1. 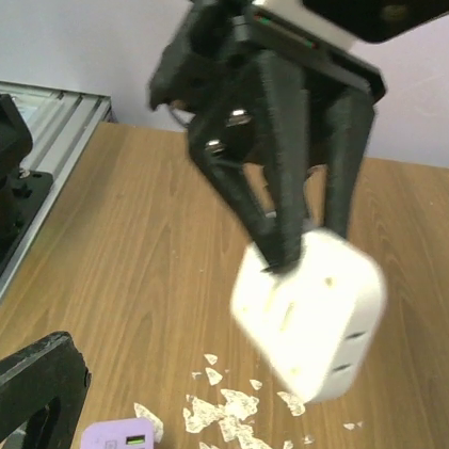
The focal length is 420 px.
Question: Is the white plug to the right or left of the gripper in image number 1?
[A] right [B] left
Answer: [A] right

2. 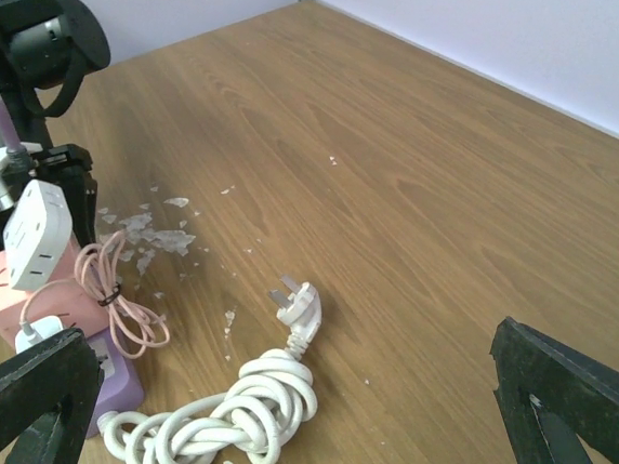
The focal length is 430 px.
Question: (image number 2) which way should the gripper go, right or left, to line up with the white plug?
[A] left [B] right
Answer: [A] left

